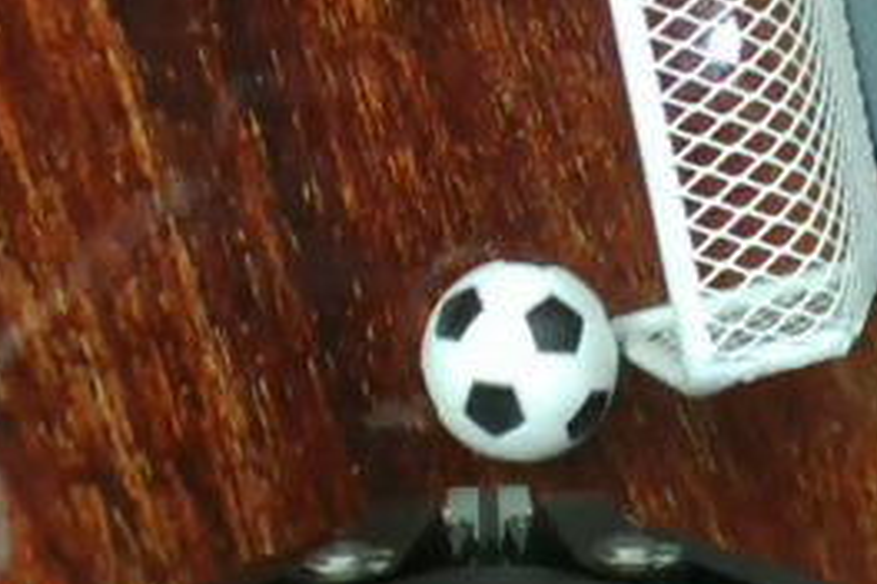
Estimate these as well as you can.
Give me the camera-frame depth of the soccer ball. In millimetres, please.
256 millimeters

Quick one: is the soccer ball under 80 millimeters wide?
Yes

